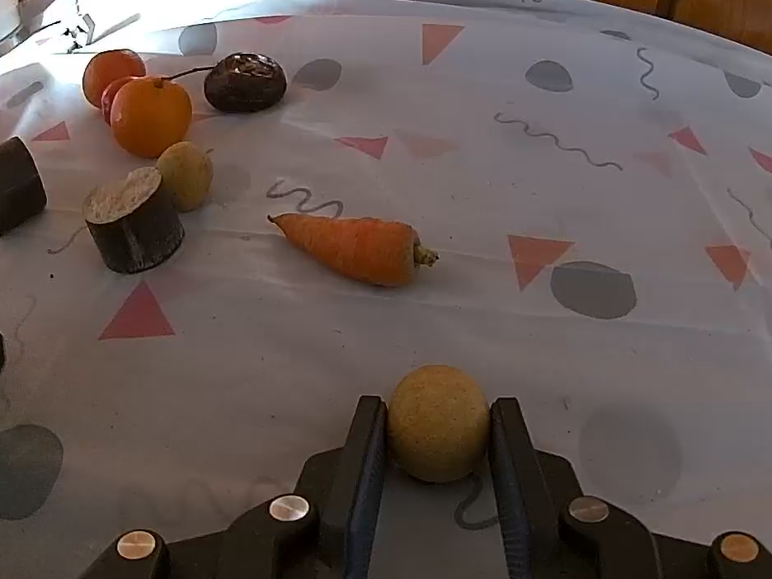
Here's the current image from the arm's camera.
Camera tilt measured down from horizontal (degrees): 46
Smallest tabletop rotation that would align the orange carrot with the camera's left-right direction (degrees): 26
